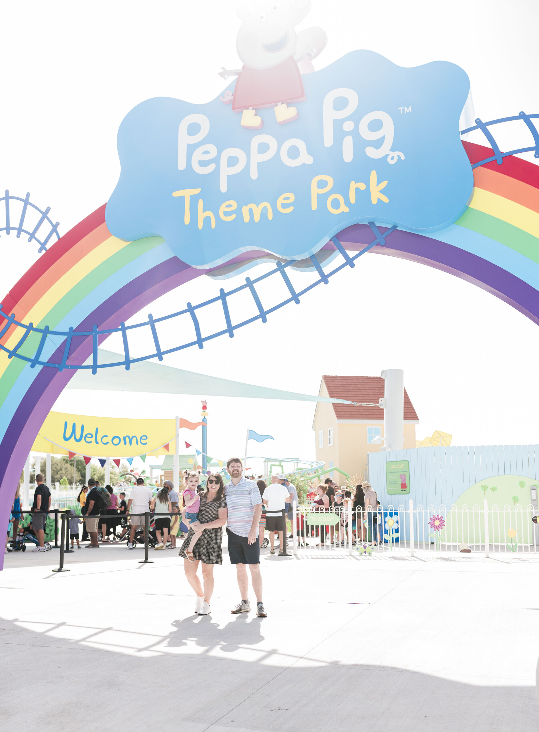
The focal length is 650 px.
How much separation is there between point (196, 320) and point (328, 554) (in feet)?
24.2

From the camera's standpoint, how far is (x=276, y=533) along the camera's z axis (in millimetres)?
17297

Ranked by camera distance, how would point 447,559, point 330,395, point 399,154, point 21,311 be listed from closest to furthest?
point 399,154
point 21,311
point 447,559
point 330,395

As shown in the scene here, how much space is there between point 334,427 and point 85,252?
23.9m

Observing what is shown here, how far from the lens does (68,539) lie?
521 inches

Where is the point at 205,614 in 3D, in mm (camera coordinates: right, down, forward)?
(-674, 2632, 6871)

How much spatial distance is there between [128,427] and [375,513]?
23.1 feet

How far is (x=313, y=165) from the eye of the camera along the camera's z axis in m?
7.38

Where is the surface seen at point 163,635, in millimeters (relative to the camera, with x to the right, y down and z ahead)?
(-977, 2492, 6004)

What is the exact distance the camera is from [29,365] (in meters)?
8.75

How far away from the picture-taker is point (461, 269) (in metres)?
6.94

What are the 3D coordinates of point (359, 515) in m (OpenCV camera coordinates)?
(2.12, 3.50, 15.23)

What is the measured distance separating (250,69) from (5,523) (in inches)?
261

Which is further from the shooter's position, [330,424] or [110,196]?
[330,424]

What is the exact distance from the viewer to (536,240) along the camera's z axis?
655cm

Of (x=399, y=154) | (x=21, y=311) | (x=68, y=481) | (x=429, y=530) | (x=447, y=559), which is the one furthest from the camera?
(x=68, y=481)

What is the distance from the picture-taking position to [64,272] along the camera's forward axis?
8.56 metres

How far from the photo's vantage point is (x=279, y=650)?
541 centimetres

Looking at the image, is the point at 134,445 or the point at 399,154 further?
the point at 134,445

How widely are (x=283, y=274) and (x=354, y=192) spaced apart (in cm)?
118

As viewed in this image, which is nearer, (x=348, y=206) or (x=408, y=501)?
(x=348, y=206)

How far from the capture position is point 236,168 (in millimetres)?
7656

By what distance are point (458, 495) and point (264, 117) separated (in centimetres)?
1053
